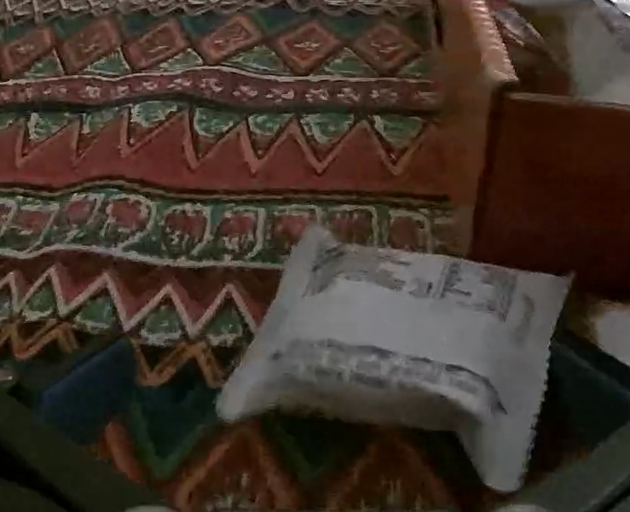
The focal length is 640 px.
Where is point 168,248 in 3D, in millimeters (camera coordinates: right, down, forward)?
(-46, -2, 197)

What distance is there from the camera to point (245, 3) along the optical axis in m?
0.316

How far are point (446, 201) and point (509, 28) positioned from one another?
0.201 ft

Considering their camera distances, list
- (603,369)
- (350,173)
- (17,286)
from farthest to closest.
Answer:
(350,173) > (17,286) > (603,369)

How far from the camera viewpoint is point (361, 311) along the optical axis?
14.8 centimetres

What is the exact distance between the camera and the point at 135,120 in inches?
9.48

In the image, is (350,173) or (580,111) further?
(350,173)

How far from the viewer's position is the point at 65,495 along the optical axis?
0.219 feet

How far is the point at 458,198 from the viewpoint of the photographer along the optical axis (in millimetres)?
190

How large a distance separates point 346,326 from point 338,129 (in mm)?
112

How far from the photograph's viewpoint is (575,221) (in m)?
0.154

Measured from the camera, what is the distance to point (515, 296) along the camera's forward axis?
0.492 ft

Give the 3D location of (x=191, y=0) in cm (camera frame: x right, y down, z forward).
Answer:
(-6.8, -13.7, 32.2)

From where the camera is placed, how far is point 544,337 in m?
0.143

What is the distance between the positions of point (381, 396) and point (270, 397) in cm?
2.7

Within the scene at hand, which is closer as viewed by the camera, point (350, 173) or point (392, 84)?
point (350, 173)

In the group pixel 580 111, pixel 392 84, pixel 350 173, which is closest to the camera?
pixel 580 111

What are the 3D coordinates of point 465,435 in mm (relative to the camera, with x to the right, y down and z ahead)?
(32, 40, 134)

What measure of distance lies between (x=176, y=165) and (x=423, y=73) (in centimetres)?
11.4

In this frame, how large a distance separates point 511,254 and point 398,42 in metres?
0.155

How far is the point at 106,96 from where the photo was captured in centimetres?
25.8

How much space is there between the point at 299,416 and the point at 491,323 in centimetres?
5.3

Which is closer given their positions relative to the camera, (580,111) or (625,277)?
(580,111)
